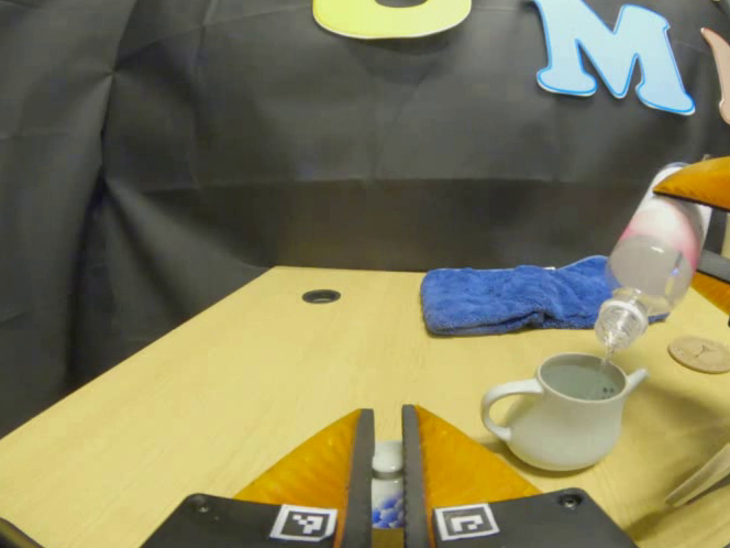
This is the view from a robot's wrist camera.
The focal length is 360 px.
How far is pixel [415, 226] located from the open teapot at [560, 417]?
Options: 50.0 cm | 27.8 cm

50.0 cm

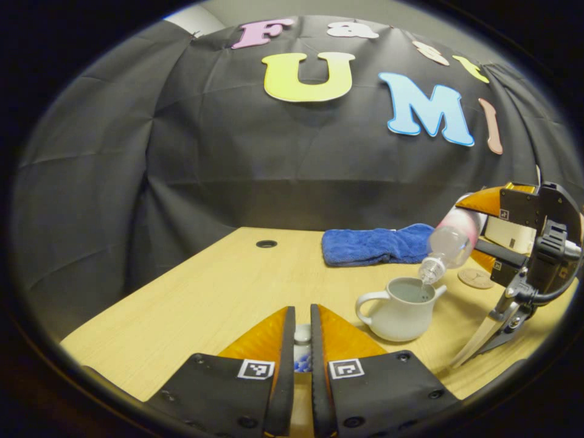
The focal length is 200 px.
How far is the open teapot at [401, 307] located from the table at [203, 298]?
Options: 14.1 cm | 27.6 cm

27.6 cm

